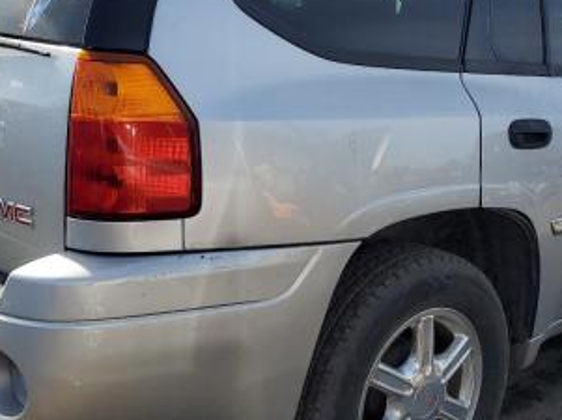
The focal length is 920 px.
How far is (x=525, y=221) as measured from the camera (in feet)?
8.79

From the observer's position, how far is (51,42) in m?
2.05

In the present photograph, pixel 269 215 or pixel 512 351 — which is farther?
pixel 512 351

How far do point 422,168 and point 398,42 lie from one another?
349 mm

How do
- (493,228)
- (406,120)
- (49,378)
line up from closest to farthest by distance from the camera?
(49,378)
(406,120)
(493,228)

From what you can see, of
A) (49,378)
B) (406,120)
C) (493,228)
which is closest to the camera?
(49,378)

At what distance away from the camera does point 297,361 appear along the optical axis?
7.21ft

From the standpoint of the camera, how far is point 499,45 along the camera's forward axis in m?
2.66

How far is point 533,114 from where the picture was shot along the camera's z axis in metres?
2.62

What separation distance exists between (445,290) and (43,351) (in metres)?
1.08

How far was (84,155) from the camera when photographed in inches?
77.2

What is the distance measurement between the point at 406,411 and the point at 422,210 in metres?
0.60

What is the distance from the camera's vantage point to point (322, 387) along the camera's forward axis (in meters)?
2.29

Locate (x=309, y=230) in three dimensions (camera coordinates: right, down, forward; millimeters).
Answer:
(67, 48, 2139)

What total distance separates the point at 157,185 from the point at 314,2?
64cm

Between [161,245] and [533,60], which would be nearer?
[161,245]

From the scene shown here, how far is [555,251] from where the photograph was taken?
282 cm

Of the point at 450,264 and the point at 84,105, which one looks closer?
the point at 84,105

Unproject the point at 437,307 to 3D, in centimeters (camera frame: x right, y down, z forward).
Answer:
(43, 27, 249)

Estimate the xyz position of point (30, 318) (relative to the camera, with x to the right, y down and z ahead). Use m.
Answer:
(-0.51, 0.22, 1.93)

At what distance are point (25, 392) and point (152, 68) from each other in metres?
0.73

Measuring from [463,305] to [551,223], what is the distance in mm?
437

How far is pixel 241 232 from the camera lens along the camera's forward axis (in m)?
2.04
